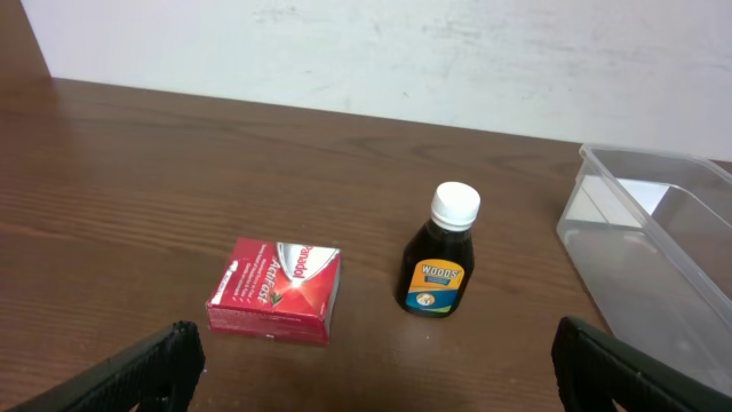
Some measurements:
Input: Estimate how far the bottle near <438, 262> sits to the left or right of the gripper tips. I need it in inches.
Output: right 2.0
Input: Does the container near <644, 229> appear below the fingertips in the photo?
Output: no
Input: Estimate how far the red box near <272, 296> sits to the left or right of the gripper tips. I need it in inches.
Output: left 2.6
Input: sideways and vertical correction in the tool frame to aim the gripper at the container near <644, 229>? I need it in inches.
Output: right 8.1 / down 2.5
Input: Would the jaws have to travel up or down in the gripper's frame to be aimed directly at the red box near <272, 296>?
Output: down
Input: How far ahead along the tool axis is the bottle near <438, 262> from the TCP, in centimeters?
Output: 14.8
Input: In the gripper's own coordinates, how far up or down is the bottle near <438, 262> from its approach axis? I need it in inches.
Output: down 3.1
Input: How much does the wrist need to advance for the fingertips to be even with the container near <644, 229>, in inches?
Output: 6.7
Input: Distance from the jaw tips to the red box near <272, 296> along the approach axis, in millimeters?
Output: 136
